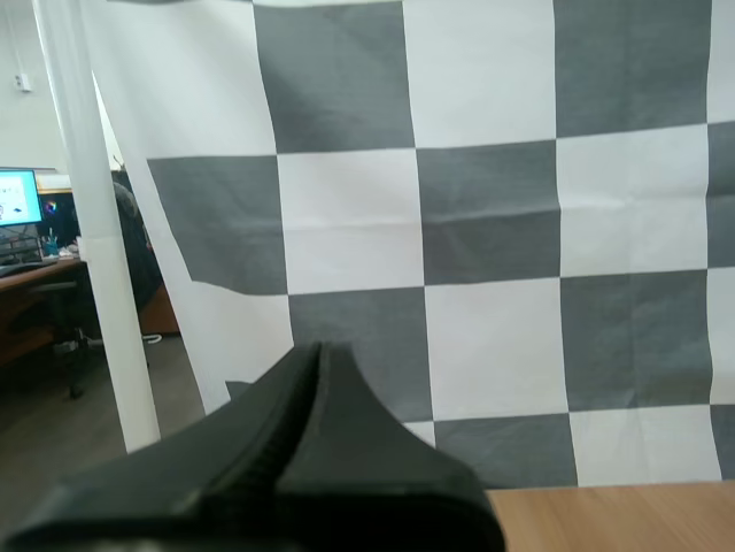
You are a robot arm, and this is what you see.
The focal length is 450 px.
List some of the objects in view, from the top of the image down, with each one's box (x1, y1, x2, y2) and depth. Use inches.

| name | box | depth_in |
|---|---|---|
| white pole | [33, 0, 160, 452] | 16.7 |
| checkered cloth | [82, 0, 735, 486] | 19.3 |
| computer monitor | [0, 169, 41, 227] | 109.5 |
| pen holder | [42, 240, 59, 256] | 117.3 |
| brown wooden desk | [0, 259, 84, 366] | 101.0 |
| black office chair | [30, 281, 88, 399] | 106.7 |
| brown wooden desk | [139, 284, 180, 335] | 120.2 |
| brown wooden desk | [489, 482, 735, 552] | 17.1 |

